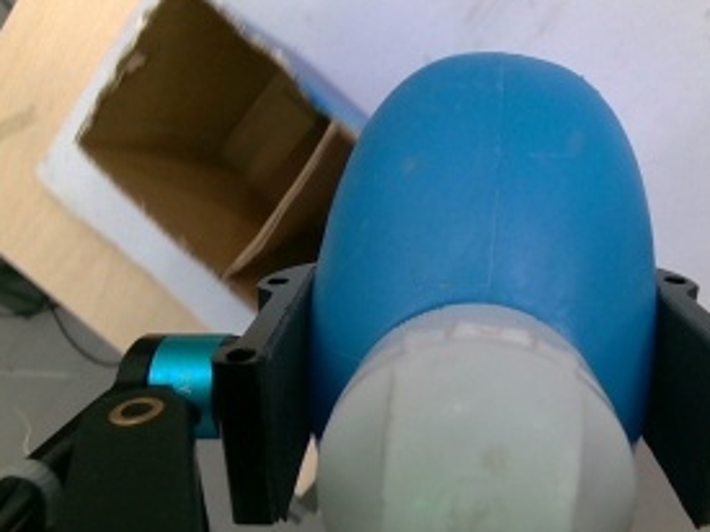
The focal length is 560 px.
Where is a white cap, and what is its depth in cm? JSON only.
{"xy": [476, 460], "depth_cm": 5.8}
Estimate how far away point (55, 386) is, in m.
1.254
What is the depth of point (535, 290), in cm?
8.3
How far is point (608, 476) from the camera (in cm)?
6.2
